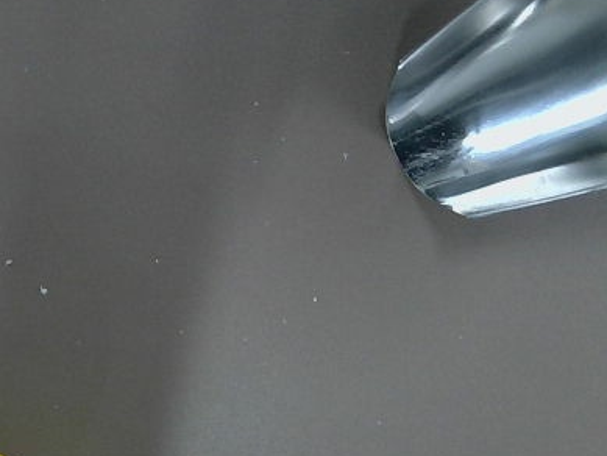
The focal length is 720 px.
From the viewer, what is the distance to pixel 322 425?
1.040 feet

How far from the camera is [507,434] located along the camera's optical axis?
0.319 metres

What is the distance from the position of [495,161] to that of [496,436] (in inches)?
4.72

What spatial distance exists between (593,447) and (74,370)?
23.0cm

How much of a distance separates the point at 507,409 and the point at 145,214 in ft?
0.586

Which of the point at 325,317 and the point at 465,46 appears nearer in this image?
the point at 465,46

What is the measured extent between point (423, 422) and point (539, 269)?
83 mm

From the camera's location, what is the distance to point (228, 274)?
0.312 meters

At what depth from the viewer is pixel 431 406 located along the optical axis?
12.49 inches

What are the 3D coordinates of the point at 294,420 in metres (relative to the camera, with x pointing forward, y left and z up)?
(0.317, 0.004, -0.085)

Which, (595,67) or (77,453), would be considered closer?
(595,67)

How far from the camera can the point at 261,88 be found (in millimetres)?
307

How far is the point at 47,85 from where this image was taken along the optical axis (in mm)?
305

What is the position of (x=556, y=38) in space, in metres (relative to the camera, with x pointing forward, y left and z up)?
(0.287, -0.098, 0.074)

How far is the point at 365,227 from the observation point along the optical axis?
1.021ft

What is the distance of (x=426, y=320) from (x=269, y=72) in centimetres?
12.6

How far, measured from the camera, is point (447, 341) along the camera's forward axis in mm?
315

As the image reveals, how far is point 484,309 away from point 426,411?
0.167 ft

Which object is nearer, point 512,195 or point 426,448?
point 512,195

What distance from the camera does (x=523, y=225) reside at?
313mm

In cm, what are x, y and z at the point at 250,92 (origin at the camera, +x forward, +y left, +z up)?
(30.6, 2.3, 5.7)
